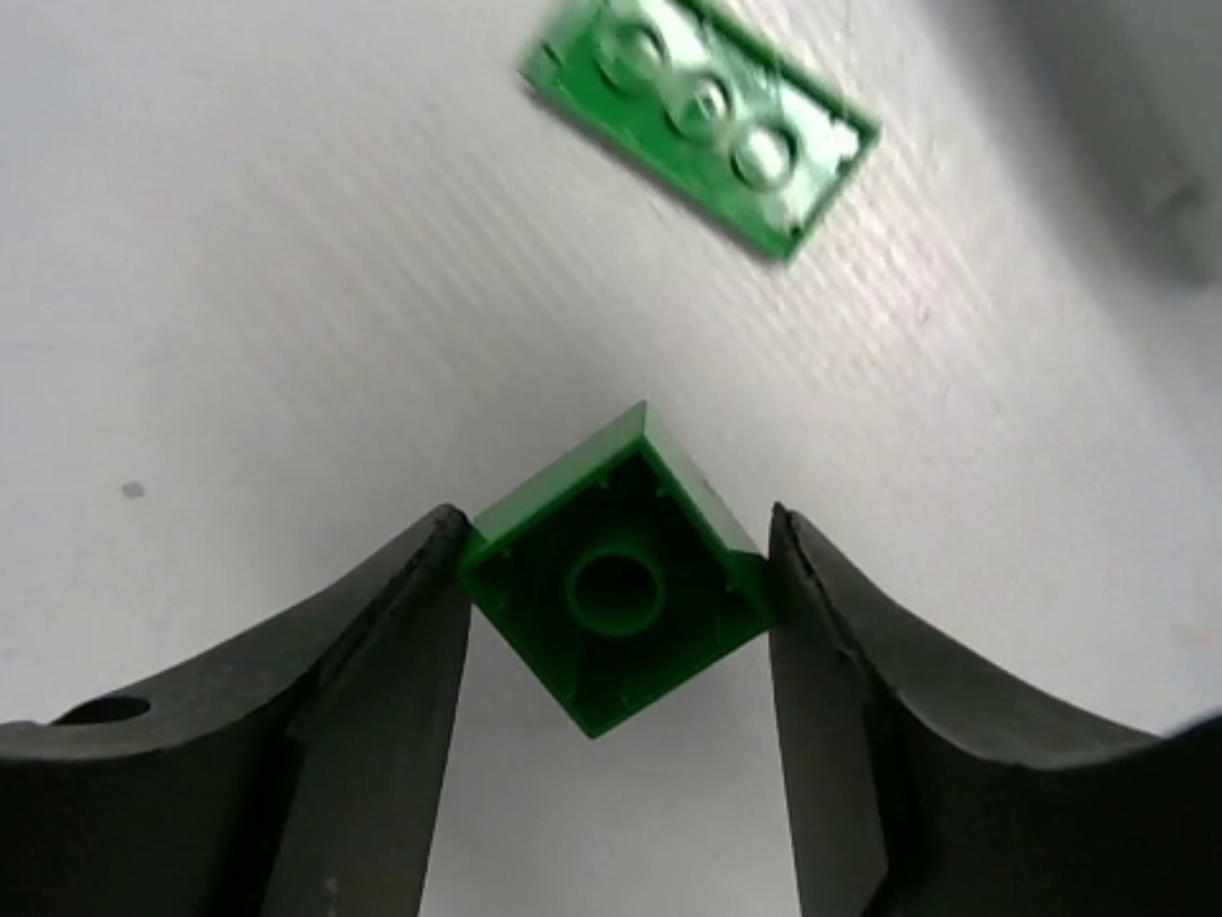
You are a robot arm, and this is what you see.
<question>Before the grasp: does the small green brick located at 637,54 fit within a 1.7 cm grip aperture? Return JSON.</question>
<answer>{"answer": false}</answer>
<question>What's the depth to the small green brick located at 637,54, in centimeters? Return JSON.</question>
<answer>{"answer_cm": 19}</answer>
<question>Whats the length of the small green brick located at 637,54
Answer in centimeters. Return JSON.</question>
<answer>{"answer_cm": 6}</answer>
